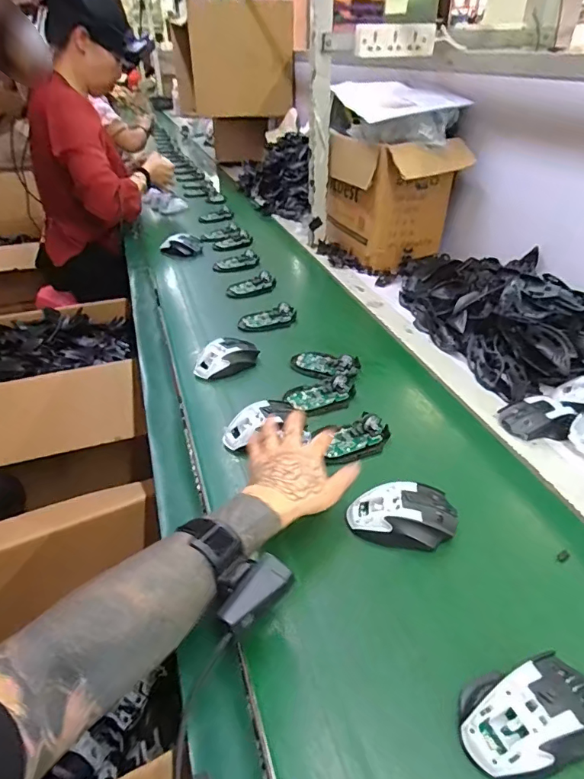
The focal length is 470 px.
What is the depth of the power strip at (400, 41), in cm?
99.1
